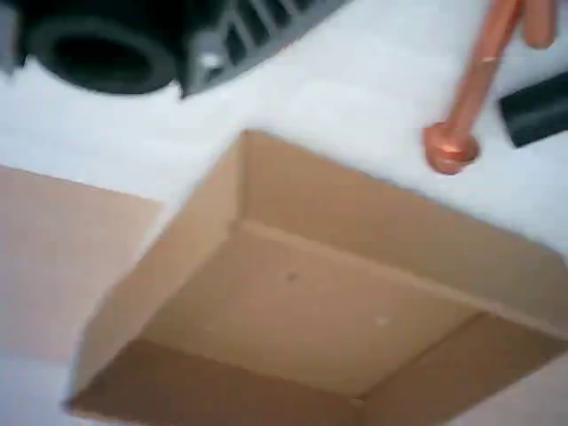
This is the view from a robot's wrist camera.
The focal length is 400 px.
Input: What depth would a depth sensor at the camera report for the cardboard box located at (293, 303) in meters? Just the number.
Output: 0.369
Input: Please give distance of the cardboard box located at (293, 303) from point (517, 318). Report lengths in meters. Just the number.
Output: 0.181
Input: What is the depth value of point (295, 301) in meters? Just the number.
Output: 0.368
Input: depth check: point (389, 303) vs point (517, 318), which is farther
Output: point (389, 303)
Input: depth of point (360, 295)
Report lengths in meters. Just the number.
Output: 0.363
